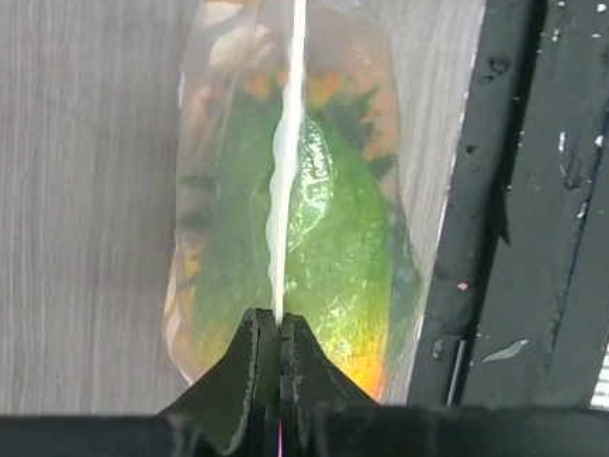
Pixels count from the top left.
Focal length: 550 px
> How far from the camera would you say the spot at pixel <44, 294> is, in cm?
35.9 cm
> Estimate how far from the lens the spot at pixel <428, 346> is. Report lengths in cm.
41.0 cm
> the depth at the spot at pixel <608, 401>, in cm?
42.0 cm
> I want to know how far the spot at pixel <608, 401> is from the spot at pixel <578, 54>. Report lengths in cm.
25.7 cm
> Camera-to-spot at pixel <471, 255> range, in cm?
40.5 cm
